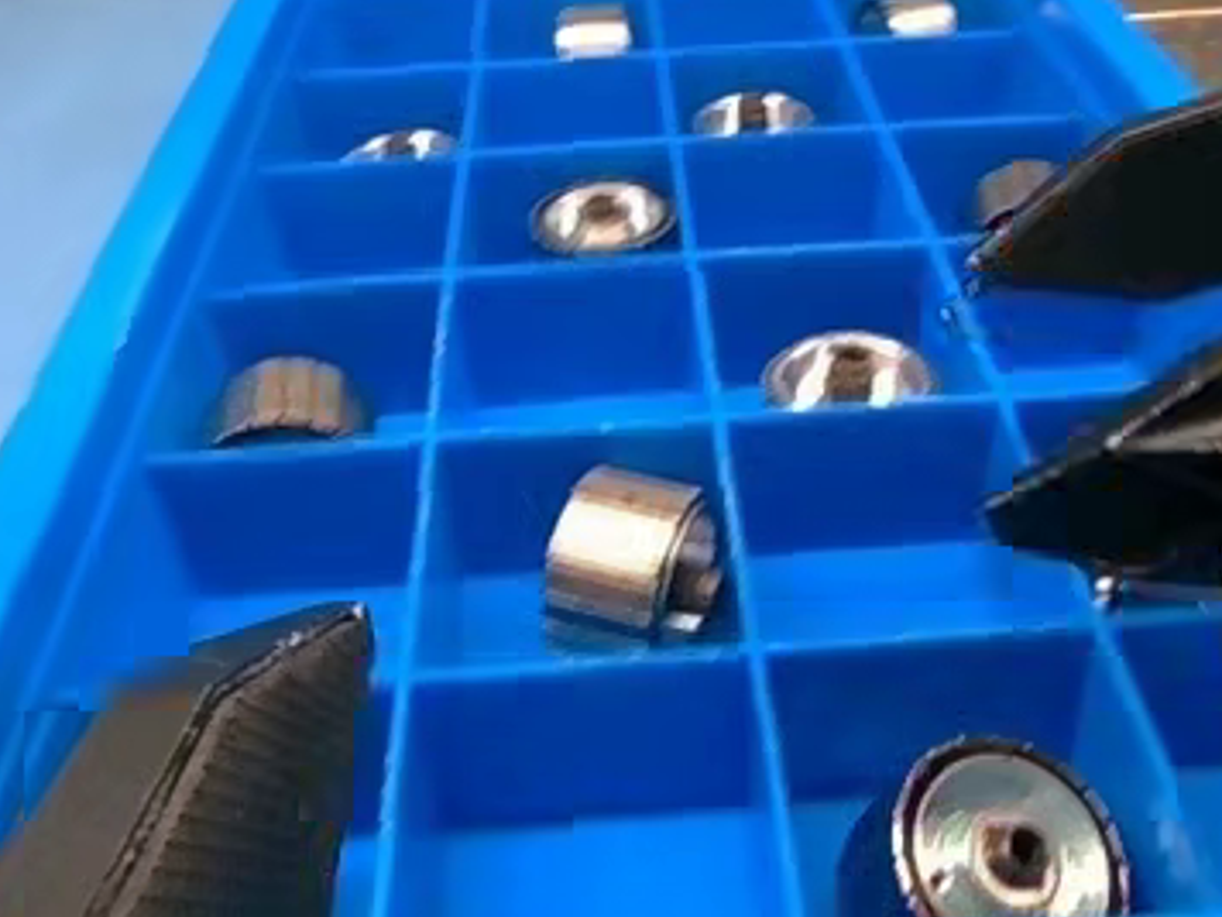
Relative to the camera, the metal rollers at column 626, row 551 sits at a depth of 21.9 centimeters.
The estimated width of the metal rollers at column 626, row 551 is 3.0 centimeters.
